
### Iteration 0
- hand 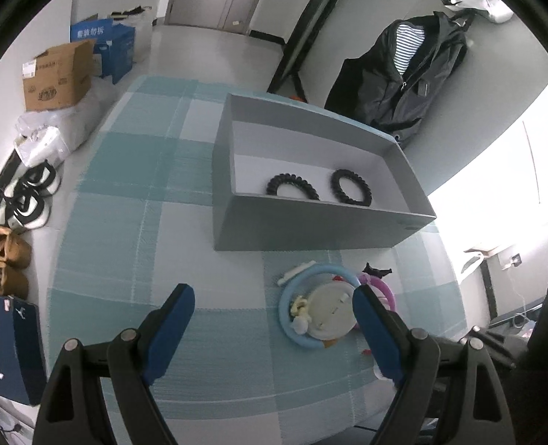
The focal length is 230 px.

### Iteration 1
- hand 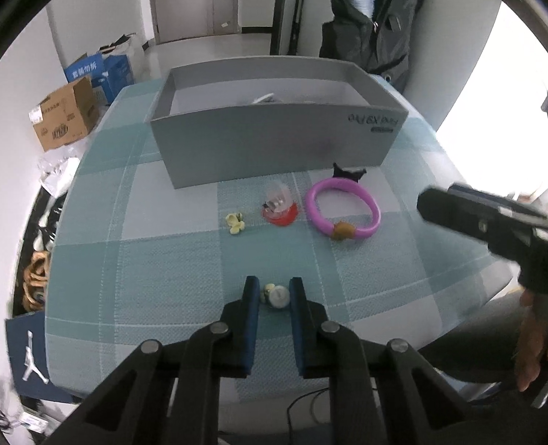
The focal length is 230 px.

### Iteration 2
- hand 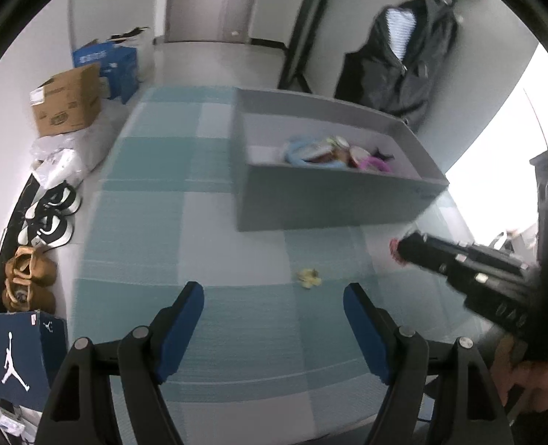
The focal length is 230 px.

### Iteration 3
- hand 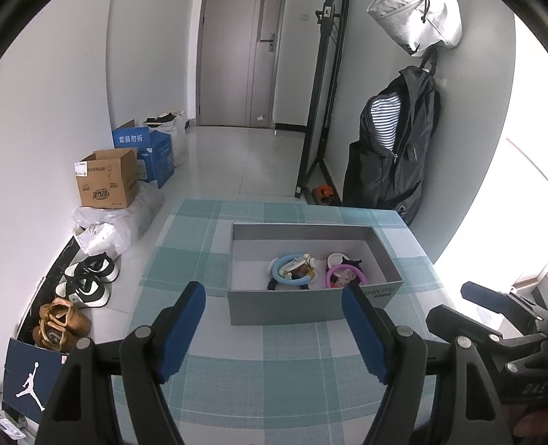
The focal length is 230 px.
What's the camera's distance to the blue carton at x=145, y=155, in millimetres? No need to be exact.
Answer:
1041 millimeters
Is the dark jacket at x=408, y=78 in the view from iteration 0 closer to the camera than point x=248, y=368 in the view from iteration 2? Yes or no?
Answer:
No
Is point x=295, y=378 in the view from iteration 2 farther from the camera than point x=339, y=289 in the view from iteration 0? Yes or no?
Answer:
No
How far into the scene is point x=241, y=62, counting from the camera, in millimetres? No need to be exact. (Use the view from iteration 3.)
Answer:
1900 millimeters
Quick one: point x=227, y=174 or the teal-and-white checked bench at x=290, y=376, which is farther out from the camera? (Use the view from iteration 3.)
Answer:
Point x=227, y=174
